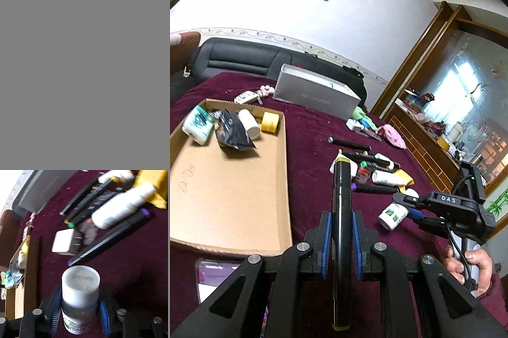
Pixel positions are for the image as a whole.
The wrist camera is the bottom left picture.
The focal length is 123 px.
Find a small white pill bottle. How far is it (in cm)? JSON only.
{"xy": [79, 299], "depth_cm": 8.6}
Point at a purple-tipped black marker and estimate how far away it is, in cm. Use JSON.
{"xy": [110, 239], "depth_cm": 15.8}
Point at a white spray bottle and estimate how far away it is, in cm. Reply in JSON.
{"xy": [122, 205], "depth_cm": 13.7}
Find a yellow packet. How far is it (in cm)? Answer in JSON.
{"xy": [162, 175], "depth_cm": 9.8}
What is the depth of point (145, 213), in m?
0.126
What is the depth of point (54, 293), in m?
0.101
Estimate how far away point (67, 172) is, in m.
0.337
